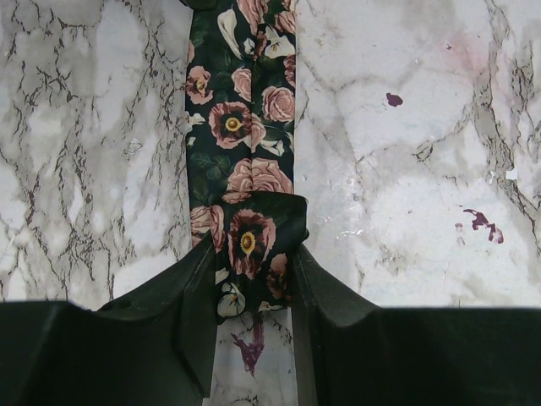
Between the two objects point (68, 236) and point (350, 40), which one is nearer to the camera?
point (68, 236)

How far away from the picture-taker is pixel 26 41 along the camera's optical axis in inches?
6.74

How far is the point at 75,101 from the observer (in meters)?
0.168

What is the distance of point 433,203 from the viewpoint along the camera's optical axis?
17.3 cm

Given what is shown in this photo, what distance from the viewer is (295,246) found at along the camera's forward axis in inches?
4.66

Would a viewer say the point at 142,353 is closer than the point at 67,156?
Yes

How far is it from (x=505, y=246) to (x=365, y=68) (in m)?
0.121

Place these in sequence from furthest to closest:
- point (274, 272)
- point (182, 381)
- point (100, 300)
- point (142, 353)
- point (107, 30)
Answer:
point (107, 30) > point (100, 300) > point (274, 272) > point (182, 381) > point (142, 353)

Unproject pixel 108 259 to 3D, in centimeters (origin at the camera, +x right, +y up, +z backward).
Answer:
(-7.8, -2.5, -15.5)

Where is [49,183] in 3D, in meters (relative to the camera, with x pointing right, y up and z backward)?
(-0.109, 0.011, -0.159)

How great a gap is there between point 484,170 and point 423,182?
3.7 cm

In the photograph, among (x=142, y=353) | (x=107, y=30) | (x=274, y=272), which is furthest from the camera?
(x=107, y=30)

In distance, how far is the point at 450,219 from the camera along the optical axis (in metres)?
0.173

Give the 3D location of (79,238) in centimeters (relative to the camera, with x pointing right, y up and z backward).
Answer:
(-9.2, -1.5, -15.6)

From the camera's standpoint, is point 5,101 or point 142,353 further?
point 5,101

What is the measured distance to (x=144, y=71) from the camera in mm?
173

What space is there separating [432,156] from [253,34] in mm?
114

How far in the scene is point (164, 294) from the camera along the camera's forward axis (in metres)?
0.079

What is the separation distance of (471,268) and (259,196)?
121 millimetres

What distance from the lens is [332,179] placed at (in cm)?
17.1

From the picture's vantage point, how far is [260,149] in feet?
0.541

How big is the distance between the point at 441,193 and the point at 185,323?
0.151 metres
